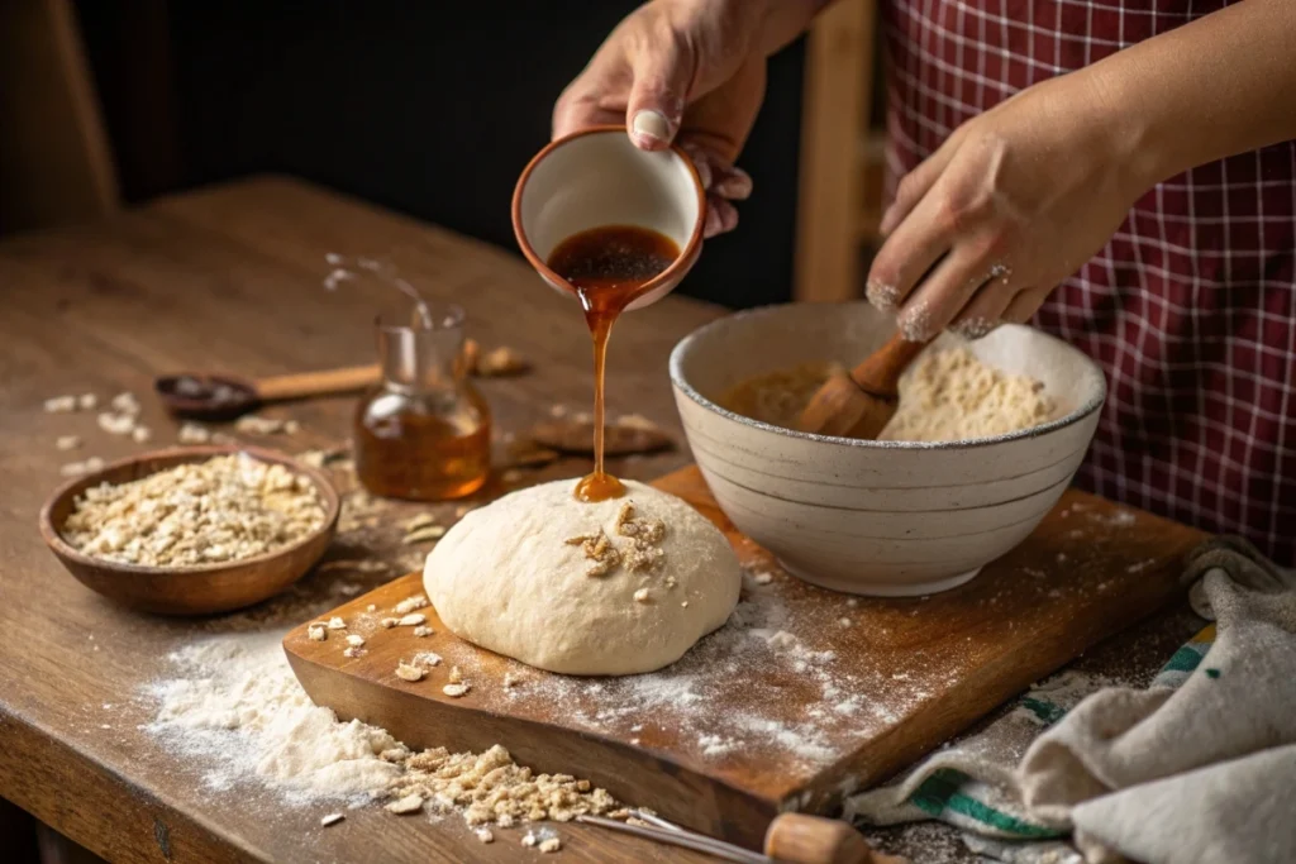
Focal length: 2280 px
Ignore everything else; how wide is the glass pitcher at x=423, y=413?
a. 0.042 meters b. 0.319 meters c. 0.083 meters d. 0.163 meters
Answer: c
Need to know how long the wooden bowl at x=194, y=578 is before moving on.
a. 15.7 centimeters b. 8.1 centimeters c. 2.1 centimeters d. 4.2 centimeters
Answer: a
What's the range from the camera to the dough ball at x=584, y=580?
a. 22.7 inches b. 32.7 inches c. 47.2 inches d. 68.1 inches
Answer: c
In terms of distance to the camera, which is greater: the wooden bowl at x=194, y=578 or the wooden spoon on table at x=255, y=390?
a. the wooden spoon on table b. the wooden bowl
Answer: a
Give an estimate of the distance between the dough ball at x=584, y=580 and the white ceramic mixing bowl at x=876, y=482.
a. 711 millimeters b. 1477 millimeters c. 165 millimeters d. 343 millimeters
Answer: c
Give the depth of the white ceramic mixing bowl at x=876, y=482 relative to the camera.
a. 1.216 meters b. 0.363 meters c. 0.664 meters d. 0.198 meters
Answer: a
